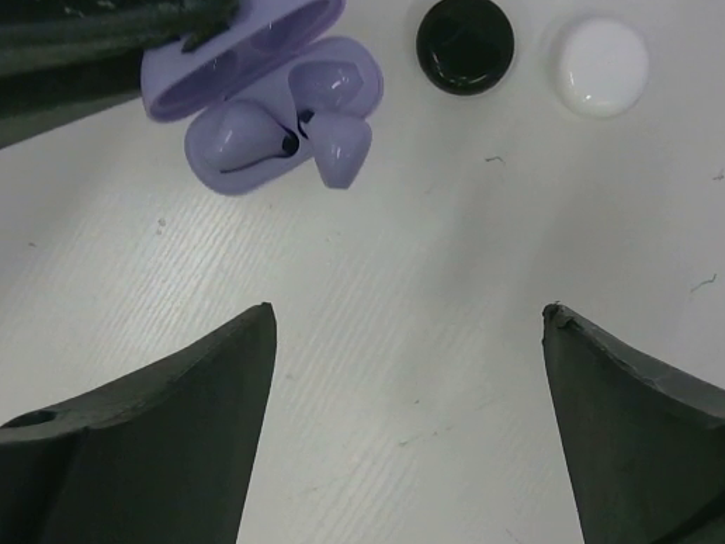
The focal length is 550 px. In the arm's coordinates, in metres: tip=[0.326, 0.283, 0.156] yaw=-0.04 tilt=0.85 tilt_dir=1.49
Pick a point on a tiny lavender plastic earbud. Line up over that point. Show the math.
Tiny lavender plastic earbud: pixel (252, 138)
Spot straight below the gripper: (398, 274)
Gap right in the picture: about -0.035 m
Gap up in the picture: about 0.042 m
Picture right, in the arm's axes = (cos(yaw), sin(yaw)) = (cos(-0.04), sin(-0.04)) = (0.999, -0.040)
Picture up, in the arm's axes = (-sin(yaw), cos(yaw)) = (0.040, 0.999)
Move = gap right * picture right + gap up * picture up = -0.035 * (0.999, -0.040) + 0.042 * (0.040, 0.999) = (-0.033, 0.043) m
Target = tip + move = (0.326, 0.283) + (-0.033, 0.043) = (0.293, 0.326) m
Distance to move = sqrt((-0.033)^2 + 0.043^2) = 0.054 m
Lined up before the move (within 0.02 m)? 0.054 >= 0.02, so no
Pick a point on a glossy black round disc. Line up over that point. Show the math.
Glossy black round disc: pixel (464, 41)
Spot straight below the gripper: (398, 274)
Gap right in the picture: about 0.031 m
Gap up in the picture: about 0.115 m
Picture right, in the arm's axes = (cos(yaw), sin(yaw)) = (cos(-0.04), sin(-0.04)) = (0.999, -0.040)
Picture up, in the arm's axes = (-sin(yaw), cos(yaw)) = (0.040, 0.999)
Move = gap right * picture right + gap up * picture up = 0.031 * (0.999, -0.040) + 0.115 * (0.040, 0.999) = (0.036, 0.114) m
Target = tip + move = (0.326, 0.283) + (0.036, 0.114) = (0.362, 0.397) m
Distance to move = sqrt(0.036^2 + 0.114^2) = 0.120 m
Lined up before the move (within 0.02 m)? 0.120 >= 0.02, so no
